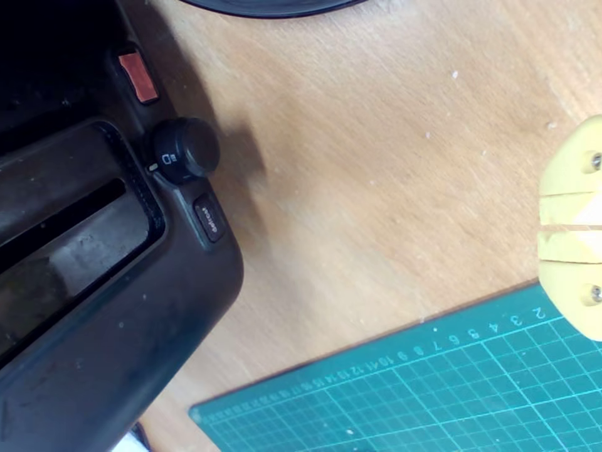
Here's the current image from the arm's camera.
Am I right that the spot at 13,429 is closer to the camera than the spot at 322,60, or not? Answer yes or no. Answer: yes
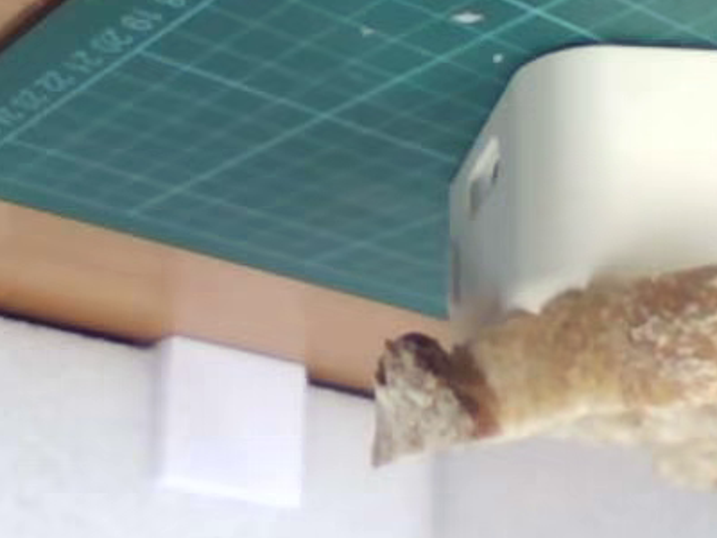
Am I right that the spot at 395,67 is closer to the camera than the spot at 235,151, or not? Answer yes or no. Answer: yes
